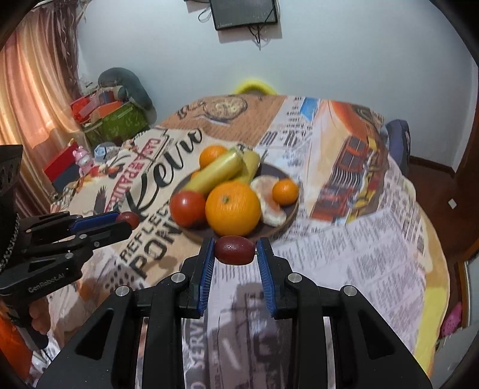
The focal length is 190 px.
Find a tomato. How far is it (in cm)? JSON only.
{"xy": [187, 208], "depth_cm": 22.0}
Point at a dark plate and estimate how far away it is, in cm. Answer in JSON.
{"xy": [292, 209], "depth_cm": 23.9}
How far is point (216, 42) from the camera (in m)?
0.917
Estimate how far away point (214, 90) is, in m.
1.196
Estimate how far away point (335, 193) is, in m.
0.257
